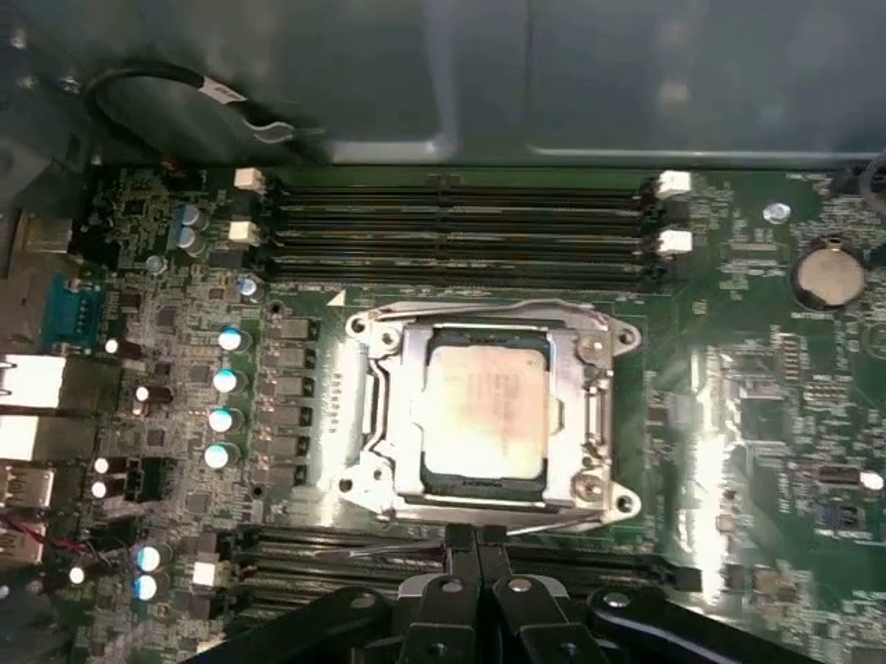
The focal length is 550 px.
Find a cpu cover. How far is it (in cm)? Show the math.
Pixel: (485, 318)
Opposite edges: (341, 417), (611, 417)
Span in pixels = 611 − 341 = 270 px
Physical span ≈ 9.2 cm
Distance = focal length × physical span / span in pixels = 550 × 9.2 / 270 = 18.7 cm
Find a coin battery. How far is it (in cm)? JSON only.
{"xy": [829, 271], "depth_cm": 18.1}
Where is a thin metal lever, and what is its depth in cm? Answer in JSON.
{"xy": [403, 549], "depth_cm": 18.4}
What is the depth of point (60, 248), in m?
0.188
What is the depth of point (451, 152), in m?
0.201
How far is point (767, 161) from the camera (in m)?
0.191
